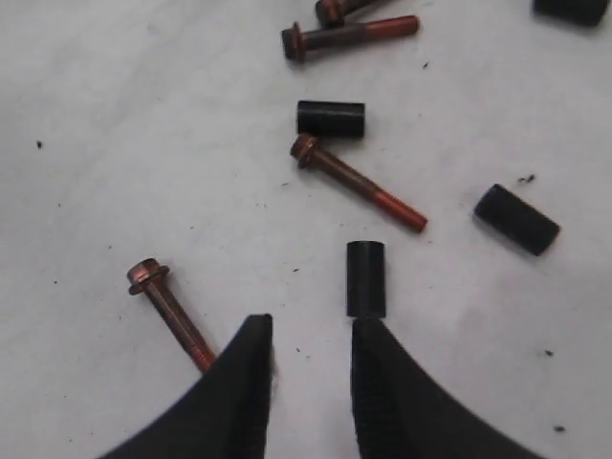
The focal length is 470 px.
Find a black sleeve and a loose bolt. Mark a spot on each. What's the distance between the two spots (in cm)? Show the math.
Black sleeve: at (364, 279), depth ≈ 20.8 cm
Loose bolt: at (172, 310), depth ≈ 21.4 cm
Offset across the image ≈ 8.8 cm
Depth offset = 21.4 - 20.8 = 0.6 cm
Distance = √(offset across the image² + depth offset²) = √(8.8² + 0.6²) = 8.8 cm
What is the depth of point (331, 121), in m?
0.227
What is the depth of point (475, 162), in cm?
23.0
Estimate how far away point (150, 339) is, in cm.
21.6
